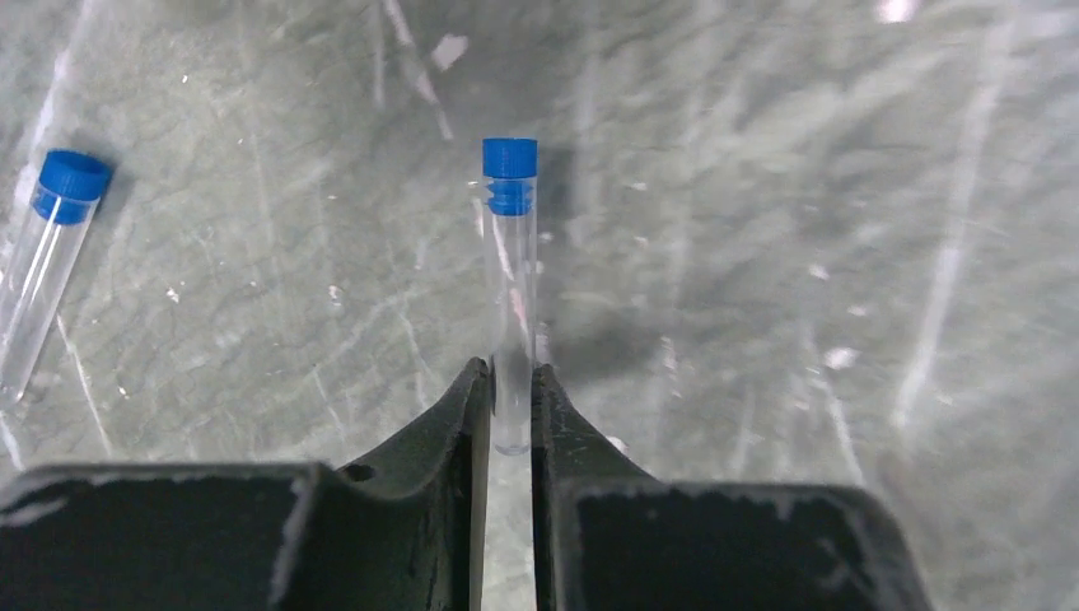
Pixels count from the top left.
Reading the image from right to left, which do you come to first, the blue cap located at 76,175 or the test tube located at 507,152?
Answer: the test tube
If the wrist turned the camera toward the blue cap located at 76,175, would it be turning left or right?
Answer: left
